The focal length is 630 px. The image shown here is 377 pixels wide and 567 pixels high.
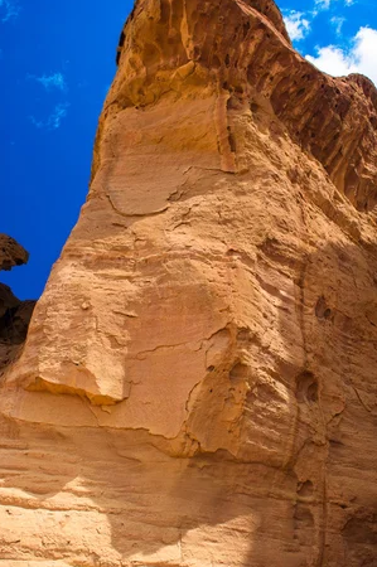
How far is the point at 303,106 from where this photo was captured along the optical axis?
29.2 feet

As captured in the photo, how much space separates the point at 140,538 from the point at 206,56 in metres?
5.96

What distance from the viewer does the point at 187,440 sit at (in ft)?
18.4

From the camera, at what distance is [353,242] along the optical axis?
861 cm

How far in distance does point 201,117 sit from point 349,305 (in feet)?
9.69

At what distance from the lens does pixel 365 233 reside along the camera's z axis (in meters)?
8.98

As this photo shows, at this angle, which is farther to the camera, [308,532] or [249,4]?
[249,4]

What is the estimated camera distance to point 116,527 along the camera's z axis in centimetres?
514

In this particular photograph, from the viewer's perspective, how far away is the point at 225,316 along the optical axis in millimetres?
6142

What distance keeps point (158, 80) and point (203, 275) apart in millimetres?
3311

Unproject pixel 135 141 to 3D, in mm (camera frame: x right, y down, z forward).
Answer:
(-672, -1795, 7964)

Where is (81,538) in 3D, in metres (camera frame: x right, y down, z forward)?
(-0.87, 2.08, 5.02)

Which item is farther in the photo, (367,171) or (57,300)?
(367,171)

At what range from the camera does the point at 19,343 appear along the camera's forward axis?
7850 mm

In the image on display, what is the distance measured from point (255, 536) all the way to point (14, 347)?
3.57 m

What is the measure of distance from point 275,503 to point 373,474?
130 cm

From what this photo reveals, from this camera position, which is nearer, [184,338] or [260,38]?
[184,338]

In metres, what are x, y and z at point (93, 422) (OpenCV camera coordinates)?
(-0.88, 1.29, 5.76)

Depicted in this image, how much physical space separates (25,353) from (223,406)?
6.73ft

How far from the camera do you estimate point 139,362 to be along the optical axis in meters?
6.06

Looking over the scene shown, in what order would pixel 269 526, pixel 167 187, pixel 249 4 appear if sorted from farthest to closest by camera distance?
pixel 249 4 > pixel 167 187 > pixel 269 526

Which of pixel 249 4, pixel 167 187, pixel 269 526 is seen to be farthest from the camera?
pixel 249 4

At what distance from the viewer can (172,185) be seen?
7377mm
